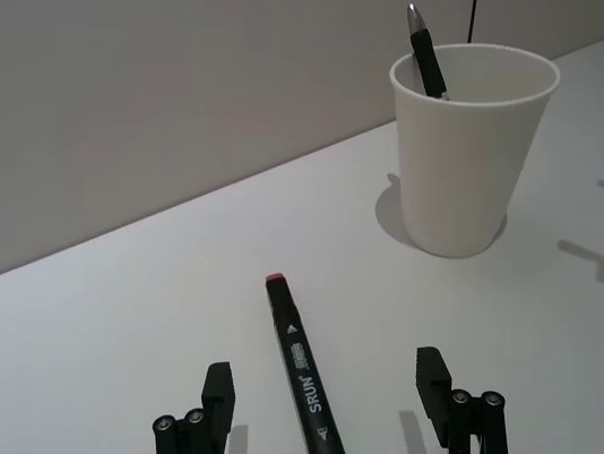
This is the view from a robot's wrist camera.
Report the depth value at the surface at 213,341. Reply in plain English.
The surface at 213,341 sits about 9.7 in away.
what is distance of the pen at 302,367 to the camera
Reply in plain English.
Approximately 8.3 in.
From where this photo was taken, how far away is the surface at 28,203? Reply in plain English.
Its depth is about 12.0 in.
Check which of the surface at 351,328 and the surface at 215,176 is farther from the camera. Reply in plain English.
The surface at 215,176 is further.
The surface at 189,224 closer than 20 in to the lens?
Yep.
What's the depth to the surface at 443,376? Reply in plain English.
Around 6.3 in.
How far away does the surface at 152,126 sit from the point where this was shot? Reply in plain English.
I'd say 12.7 in.
